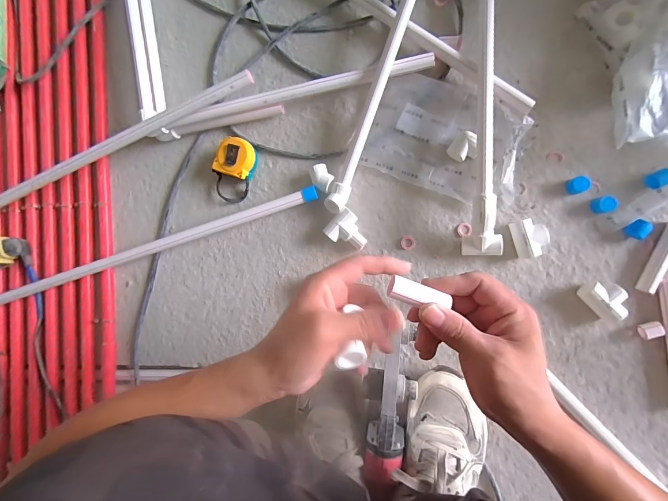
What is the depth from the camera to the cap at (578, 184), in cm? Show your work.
Edges: (565, 190), (591, 180)
True span across the line of sight ≈ 4.0 cm
Span in pixels = √((591 - 565)² + (190 - 180)²) = 28 px
Focal length ≈ 330 px
Distance from the camera = focal length · true span / span in pixels = 330 · 4.0 / 28 = 47.1 cm
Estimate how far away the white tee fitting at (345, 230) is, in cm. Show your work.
Edges: (332, 218), (364, 246)
True span across the line of sight ≈ 6.7 cm
Span in pixels = √((364 - 332)² + (246 - 218)²) = 43 px
Distance from the camera = focal length · true span / span in pixels = 330 · 6.7 / 43 = 51.4 cm
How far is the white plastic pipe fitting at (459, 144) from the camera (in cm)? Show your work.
Edges: (462, 132), (462, 162)
True span across the line of sight ≈ 4.4 cm
Span in pixels = 162 - 132 = 30 px
Distance from the camera = focal length · true span / span in pixels = 330 · 4.4 / 30 = 48.4 cm
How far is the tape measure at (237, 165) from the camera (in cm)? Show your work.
Edges: (243, 138), (224, 200)
True span across the line of sight ≈ 10.9 cm
Span in pixels = √((243 - 224)² + (200 - 138)²) = 65 px
Distance from the camera = focal length · true span / span in pixels = 330 · 10.9 / 65 = 55.3 cm
